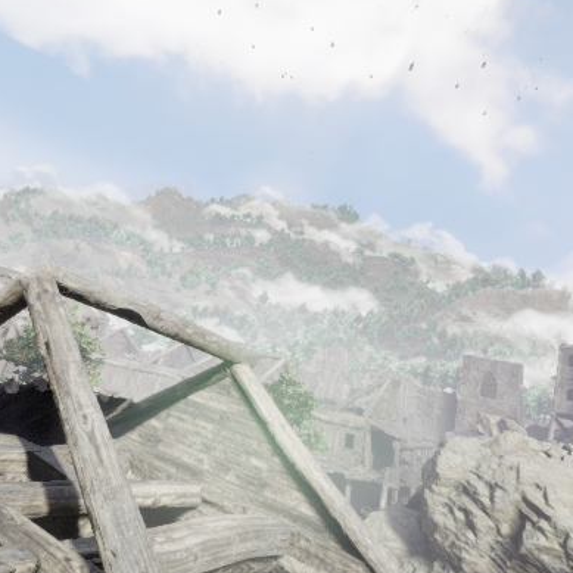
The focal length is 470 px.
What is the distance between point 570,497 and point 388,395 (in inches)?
871

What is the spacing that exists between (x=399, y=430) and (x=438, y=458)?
18526 millimetres

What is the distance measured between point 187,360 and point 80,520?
5422cm

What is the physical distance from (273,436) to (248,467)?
2.70ft

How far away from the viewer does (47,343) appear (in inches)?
240

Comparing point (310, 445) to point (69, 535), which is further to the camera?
point (310, 445)

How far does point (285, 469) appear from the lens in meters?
9.10

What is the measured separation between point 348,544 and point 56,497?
4.60 m

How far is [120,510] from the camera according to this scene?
4705 millimetres

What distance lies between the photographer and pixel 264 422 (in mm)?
9546

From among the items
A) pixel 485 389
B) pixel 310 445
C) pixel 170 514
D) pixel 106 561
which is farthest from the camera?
pixel 485 389

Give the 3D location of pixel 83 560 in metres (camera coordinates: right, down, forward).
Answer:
(-2.17, 2.89, 5.26)

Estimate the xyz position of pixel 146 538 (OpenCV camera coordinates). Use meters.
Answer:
(-1.32, 2.34, 4.62)

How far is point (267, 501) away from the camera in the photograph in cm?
906

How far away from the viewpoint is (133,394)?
42532 millimetres

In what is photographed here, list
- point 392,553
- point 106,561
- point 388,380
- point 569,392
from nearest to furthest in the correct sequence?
point 106,561 → point 392,553 → point 388,380 → point 569,392

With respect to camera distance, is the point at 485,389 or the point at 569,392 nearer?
the point at 569,392

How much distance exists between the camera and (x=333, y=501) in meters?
8.27

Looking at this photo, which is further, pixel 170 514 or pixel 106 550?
pixel 170 514

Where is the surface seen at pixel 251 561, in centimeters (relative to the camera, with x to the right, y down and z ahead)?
(-58, 434, 790)

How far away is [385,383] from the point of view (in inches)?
1430

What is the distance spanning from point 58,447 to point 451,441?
1430 cm

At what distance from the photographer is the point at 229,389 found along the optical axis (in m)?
10.4
